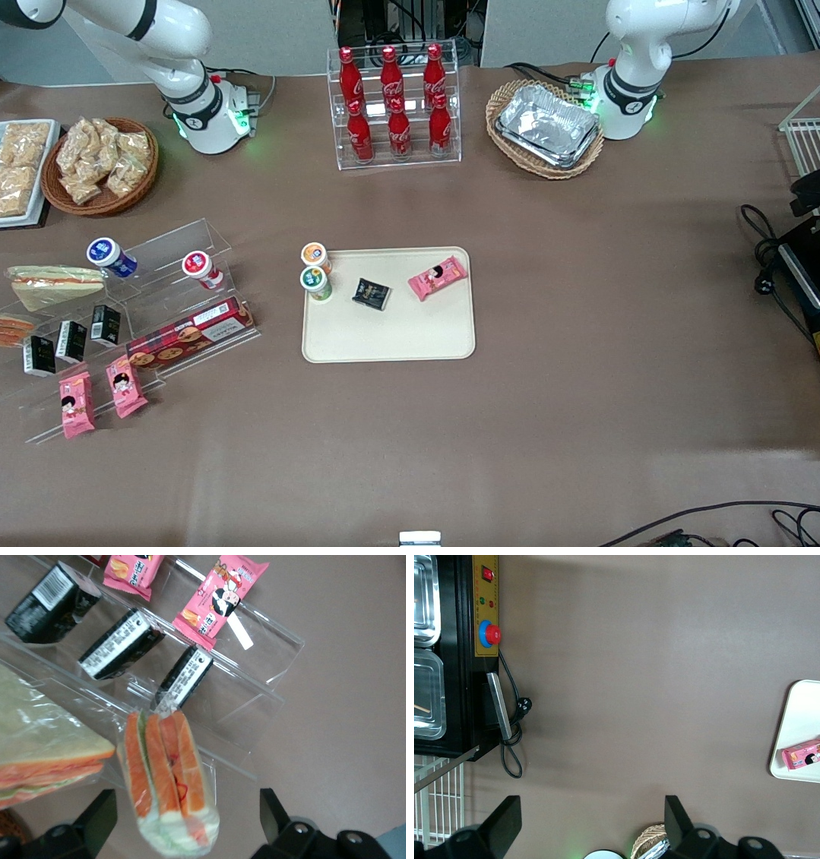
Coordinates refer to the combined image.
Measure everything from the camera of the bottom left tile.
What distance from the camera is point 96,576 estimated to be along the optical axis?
0.324 meters

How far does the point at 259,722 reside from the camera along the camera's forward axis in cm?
38.5

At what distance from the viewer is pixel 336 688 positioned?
0.376 metres

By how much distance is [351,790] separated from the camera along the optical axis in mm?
417

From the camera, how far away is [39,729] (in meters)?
0.176

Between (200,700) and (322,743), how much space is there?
21.1cm

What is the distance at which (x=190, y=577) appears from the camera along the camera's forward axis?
1.100 ft

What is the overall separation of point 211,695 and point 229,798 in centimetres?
18.2

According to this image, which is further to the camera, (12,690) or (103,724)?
(103,724)

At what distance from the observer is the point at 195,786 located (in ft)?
0.471

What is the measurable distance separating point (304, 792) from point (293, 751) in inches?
3.18

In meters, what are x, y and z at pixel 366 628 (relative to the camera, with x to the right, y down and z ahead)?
(0.237, -0.116, 0.356)

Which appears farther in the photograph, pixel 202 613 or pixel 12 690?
pixel 202 613

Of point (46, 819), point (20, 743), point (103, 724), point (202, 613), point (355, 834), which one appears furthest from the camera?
point (46, 819)

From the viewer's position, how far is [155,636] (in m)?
0.232

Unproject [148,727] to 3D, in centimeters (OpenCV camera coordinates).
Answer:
(-4.8, 1.7, 20.5)

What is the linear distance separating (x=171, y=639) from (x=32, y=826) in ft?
1.314
